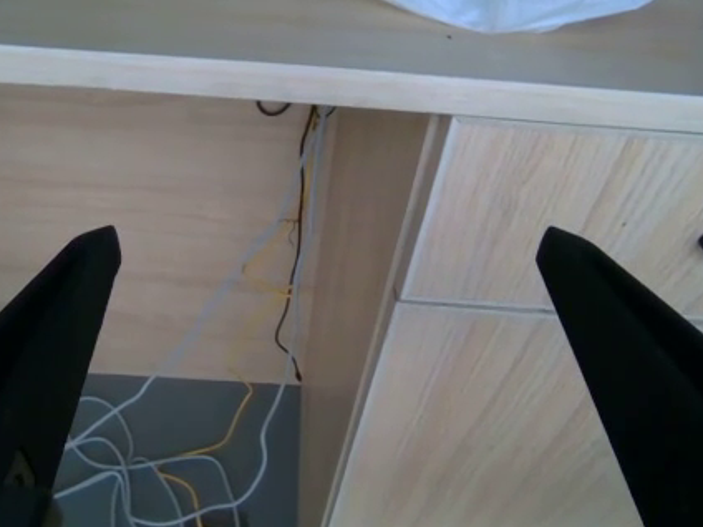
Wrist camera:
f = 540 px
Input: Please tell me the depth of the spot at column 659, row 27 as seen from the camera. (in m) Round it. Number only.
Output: 0.32
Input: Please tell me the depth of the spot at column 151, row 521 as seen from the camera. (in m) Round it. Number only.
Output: 0.92
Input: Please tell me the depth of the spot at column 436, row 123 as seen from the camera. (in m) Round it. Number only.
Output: 0.26
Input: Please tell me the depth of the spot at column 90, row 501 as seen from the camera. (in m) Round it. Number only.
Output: 0.93
